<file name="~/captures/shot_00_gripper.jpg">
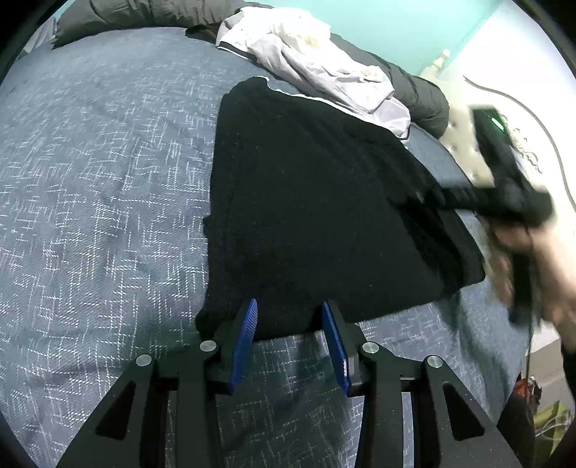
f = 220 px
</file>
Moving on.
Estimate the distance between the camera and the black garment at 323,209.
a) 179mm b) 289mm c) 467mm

a)

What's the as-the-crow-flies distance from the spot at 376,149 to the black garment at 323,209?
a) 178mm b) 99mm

a)

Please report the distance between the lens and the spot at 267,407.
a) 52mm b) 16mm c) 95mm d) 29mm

c)

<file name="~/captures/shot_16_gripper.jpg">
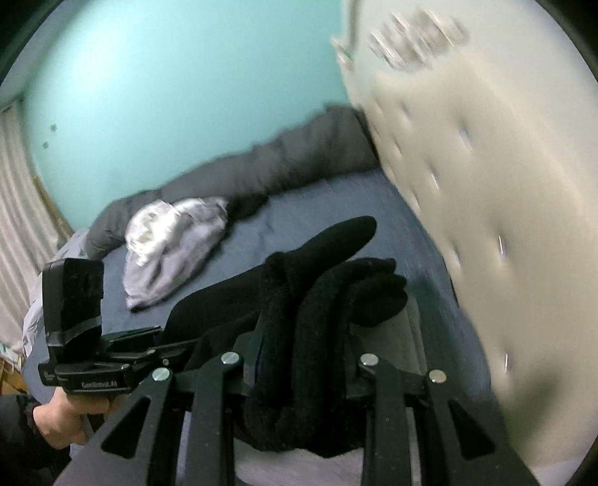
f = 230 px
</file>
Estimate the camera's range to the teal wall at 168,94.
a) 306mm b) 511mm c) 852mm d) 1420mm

c)

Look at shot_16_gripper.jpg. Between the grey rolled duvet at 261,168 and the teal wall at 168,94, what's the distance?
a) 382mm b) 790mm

b)

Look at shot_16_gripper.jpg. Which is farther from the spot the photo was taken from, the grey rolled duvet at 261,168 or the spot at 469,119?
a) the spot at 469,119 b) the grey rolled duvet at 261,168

b)

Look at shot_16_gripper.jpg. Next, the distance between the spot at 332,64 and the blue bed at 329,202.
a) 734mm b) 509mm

a)

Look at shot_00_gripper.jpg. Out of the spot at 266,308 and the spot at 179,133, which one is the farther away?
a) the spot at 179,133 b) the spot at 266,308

a)

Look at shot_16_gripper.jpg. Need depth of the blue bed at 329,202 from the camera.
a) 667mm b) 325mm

a)

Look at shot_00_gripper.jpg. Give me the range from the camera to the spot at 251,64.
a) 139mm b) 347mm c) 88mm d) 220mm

b)

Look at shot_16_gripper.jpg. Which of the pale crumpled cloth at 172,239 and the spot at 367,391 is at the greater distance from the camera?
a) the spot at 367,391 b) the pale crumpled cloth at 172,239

b)

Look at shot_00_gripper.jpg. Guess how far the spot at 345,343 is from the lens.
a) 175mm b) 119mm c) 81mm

c)

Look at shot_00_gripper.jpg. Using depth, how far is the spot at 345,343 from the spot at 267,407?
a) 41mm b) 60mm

b)

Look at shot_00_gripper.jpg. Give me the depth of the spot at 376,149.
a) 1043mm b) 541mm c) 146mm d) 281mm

d)

